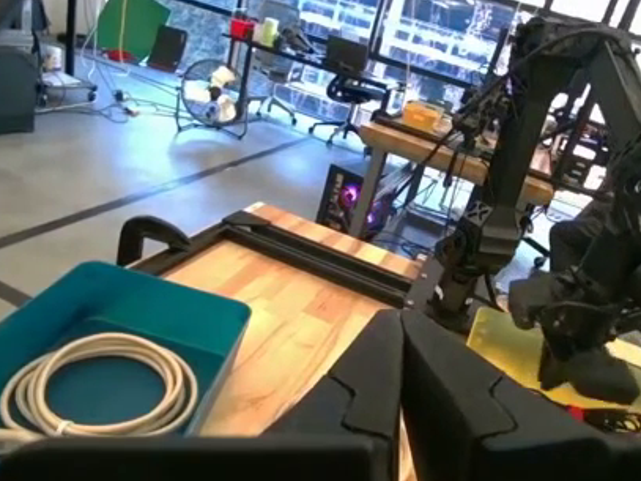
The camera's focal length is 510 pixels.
Say the depth of the surface at (255, 361).
Answer: Around 0.57 m
Does the surface at (244, 101) appear deeper in the image than the surface at (68, 276)? Write 1 for yes and 0 for no.
Answer: 1
Seen from the camera, which is farther off, the surface at (3, 119) or the surface at (451, 14)?
Answer: The surface at (451, 14)
Estimate the real-world distance between the surface at (68, 276) and the surface at (244, 101).
Answer: Around 4.71 m
How distant is the surface at (3, 119) from the surface at (255, 361)?
Answer: Around 3.65 m
Find the distance between the surface at (213, 141) and the camera.
Answer: Around 4.45 m
